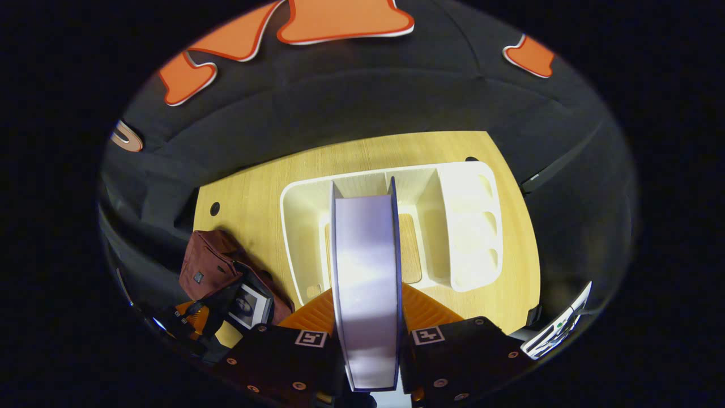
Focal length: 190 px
Depth comparison of the spot at pixel 380,154 and the spot at pixel 308,254: the farther is the spot at pixel 380,154.
When the spot at pixel 413,107 and the spot at pixel 244,262 are compared by distance to the camera, the closer is the spot at pixel 413,107.
The scene depth at the spot at pixel 269,303 is 33.4 cm.
